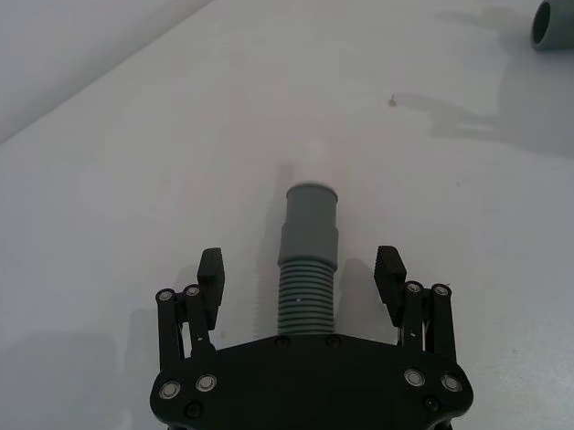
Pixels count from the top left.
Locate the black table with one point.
Not visible
